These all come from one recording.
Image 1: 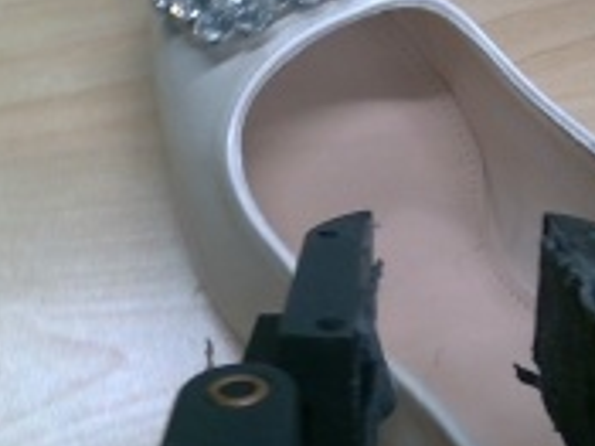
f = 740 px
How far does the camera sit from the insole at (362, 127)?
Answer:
approximately 0.195 meters
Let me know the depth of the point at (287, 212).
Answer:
approximately 0.185 meters
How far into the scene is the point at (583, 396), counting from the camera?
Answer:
approximately 0.088 meters
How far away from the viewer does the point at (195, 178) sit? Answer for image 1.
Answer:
approximately 0.163 meters
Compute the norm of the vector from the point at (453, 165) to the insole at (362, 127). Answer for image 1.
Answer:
approximately 0.026 meters
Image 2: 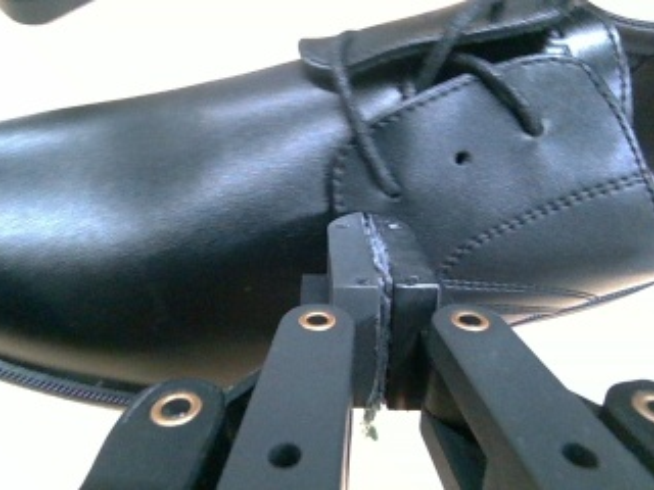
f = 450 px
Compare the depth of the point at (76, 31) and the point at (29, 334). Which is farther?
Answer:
the point at (76, 31)
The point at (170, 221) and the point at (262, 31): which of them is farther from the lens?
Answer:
the point at (262, 31)
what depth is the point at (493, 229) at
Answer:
approximately 0.107 meters
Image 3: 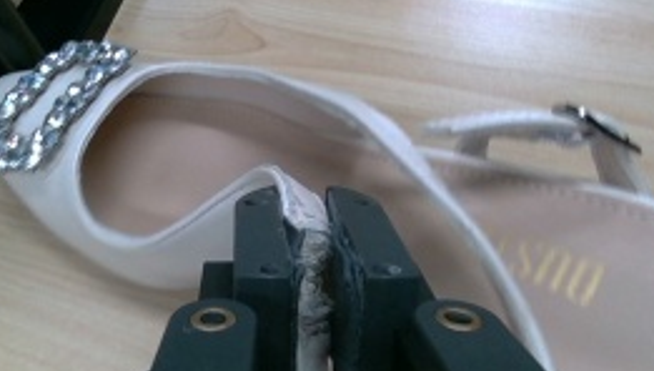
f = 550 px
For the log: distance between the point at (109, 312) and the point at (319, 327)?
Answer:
approximately 0.114 meters
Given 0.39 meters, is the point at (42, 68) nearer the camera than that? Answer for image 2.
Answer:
yes
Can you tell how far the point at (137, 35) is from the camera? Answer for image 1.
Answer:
approximately 0.200 meters
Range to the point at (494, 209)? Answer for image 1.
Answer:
approximately 0.189 meters
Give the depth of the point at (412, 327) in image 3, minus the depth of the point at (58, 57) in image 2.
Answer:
-0.110 meters
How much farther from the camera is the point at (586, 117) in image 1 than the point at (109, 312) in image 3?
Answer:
0.029 meters
